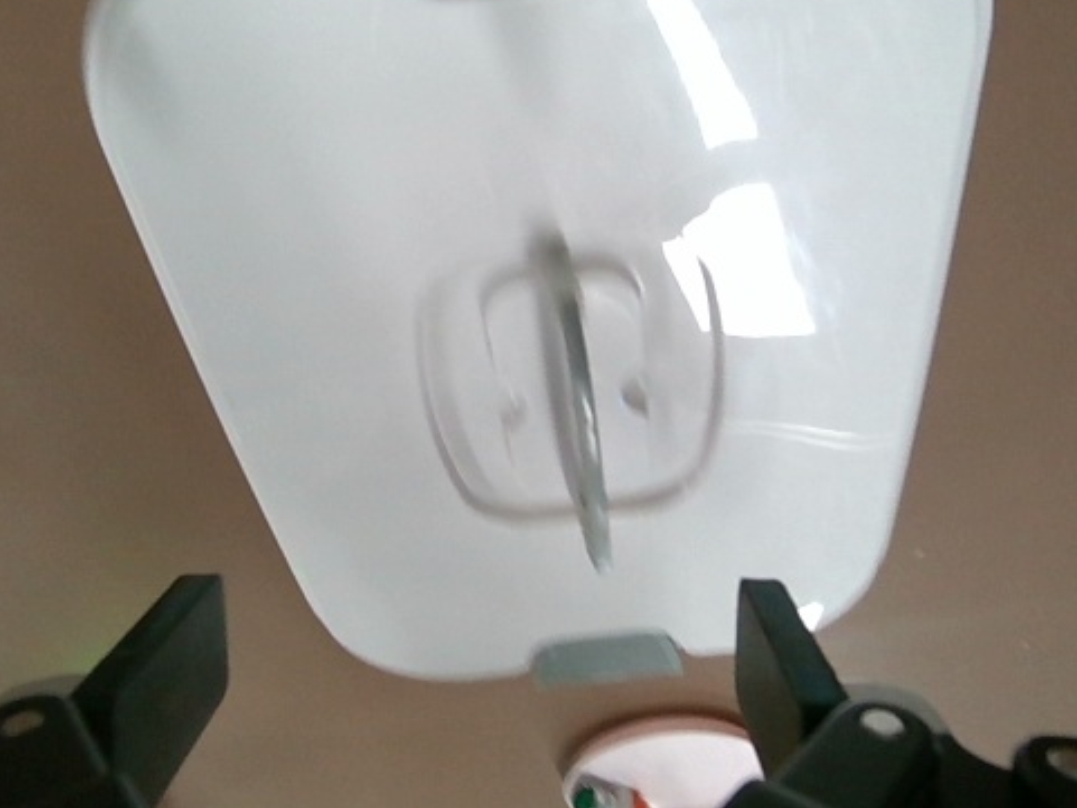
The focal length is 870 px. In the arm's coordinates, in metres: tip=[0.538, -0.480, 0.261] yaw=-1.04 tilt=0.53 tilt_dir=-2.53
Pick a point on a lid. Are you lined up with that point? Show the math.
Lid: at (328, 110)
Where the gripper would land: (479, 287)
Offset right in the picture ≈ -0.036 m
Offset up in the picture ≈ 0.058 m
Picture right, in the arm's axes = (cos(yaw), sin(yaw)) = (cos(-1.04), sin(-1.04)) = (0.506, -0.862)
Picture up, in the arm's axes = (-sin(yaw), cos(yaw)) = (0.862, 0.506)
Move = offset right × picture right + offset up × picture up = -0.036 × (0.506, -0.862) + 0.058 × (0.862, 0.506) = (0.032, 0.060) m
Target = tip + move = (0.538, -0.480) + (0.032, 0.060) = (0.570, -0.420) m
Distance to move = √(0.032² + 0.060²) = 0.068 m
Lined up (within 0.02 m)? 0.068 ≥ 0.02, so no
